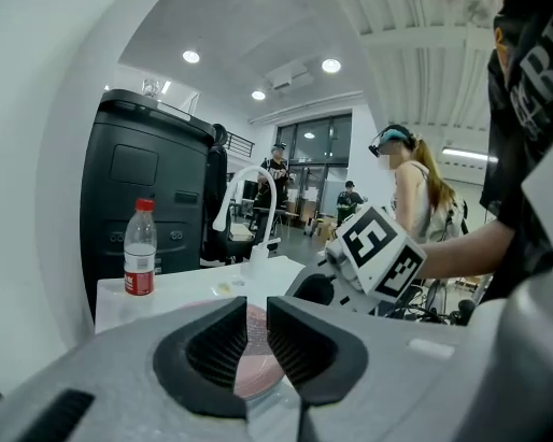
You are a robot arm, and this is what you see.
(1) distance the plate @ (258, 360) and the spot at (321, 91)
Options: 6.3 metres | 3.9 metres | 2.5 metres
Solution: 6.3 metres
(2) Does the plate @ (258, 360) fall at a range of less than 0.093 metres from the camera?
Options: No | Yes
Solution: No
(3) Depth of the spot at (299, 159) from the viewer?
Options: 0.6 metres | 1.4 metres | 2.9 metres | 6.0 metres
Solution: 6.0 metres
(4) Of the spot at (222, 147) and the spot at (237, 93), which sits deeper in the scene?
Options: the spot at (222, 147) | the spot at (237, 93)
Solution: the spot at (237, 93)
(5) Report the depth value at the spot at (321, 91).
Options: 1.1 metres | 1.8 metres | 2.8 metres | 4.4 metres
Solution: 4.4 metres
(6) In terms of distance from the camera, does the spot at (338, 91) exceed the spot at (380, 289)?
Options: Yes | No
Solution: Yes
